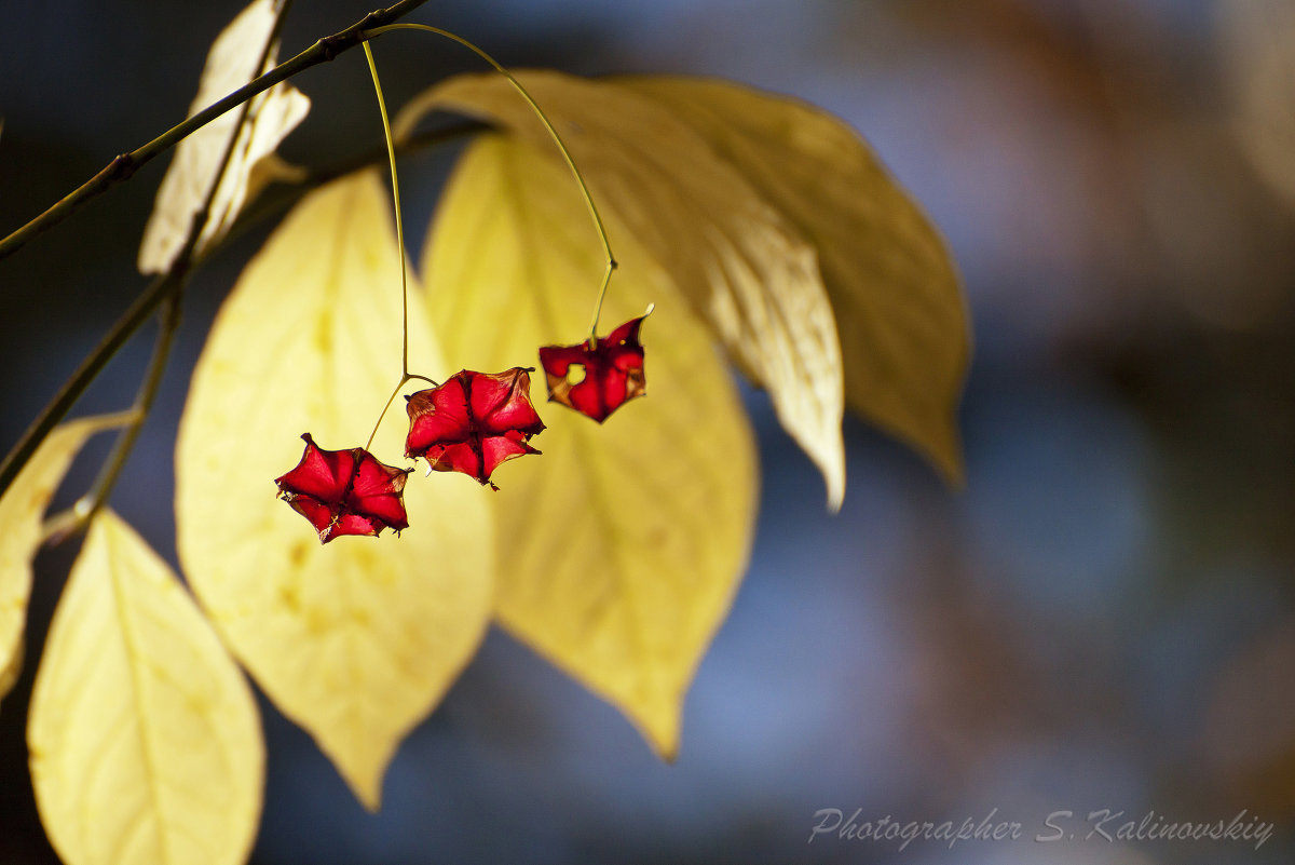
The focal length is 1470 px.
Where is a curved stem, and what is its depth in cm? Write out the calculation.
Location: (399, 220)
Endpoints: (368, 45), (371, 437)
Apparent span = √((371 - 368)² + (437 - 45)²) = 392 px
True span ≈ 4.0 cm
Distance = focal length · true span / apparent span = 1470 · 4.0 / 392 = 15.0 cm
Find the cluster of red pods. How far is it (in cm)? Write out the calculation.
Location: (461, 433)
Endpoints: (296, 511), (642, 350)
Apparent span = √((642 - 296)² + (511 - 350)²) = 382 px
True span ≈ 3.9 cm
Distance = focal length · true span / apparent span = 1470 · 3.9 / 382 = 15.0 cm
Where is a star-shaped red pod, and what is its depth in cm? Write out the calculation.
Location: (473, 422)
Endpoints: (406, 442), (532, 405)
Apparent span = √((532 - 406)² + (442 - 405)²) = 131 px
True span ≈ 1.4 cm
Distance = focal length · true span / apparent span = 1470 · 1.4 / 131 = 15.7 cm
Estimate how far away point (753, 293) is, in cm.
19.2
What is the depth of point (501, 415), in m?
0.15
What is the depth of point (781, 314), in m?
0.19
